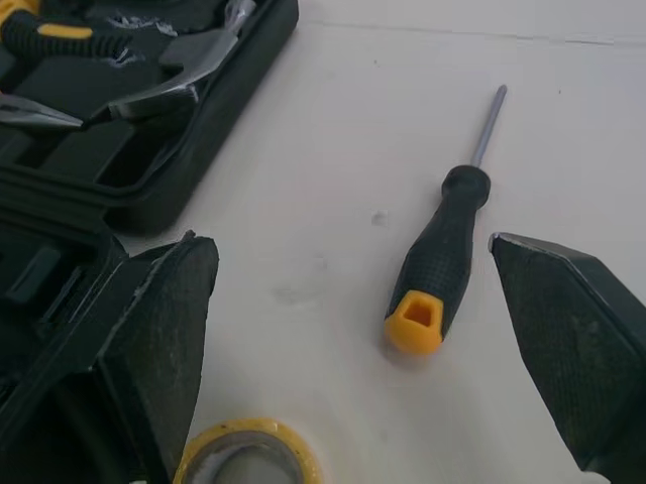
point-to-point distance point (119, 113)–the loose screwdriver at (454, 212) - 173 millimetres
the loose screwdriver at (454, 212) depth (from camera) - 166 millimetres
point (433, 238) distance from lens - 157 millimetres
